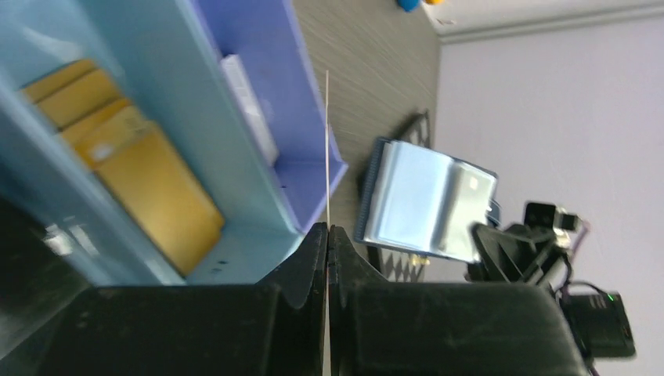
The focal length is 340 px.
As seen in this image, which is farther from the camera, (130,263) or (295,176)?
(295,176)

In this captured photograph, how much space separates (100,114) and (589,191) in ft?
2.773

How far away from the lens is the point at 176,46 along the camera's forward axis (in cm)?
15.1

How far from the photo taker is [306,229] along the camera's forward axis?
0.218 m

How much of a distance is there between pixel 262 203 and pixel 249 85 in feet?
0.312

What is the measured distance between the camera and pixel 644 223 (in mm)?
658

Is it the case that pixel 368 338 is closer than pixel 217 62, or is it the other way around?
pixel 368 338

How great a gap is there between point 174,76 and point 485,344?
0.176 m

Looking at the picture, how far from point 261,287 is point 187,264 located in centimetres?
20.0

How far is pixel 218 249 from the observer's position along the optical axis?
223 millimetres

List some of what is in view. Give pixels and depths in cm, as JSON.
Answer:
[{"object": "orange cards", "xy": [156, 189], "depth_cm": 19.0}]

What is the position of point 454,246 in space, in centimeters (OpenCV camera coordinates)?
(12.2, 5.8, 33.7)

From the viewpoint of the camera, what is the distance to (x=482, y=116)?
0.800 m

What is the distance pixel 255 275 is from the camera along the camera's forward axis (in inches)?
7.78

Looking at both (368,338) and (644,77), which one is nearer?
(368,338)

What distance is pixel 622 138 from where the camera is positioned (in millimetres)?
676

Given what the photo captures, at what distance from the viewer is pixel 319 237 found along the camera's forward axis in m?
0.121

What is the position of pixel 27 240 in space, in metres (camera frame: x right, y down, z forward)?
(-0.123, 0.021, 0.135)
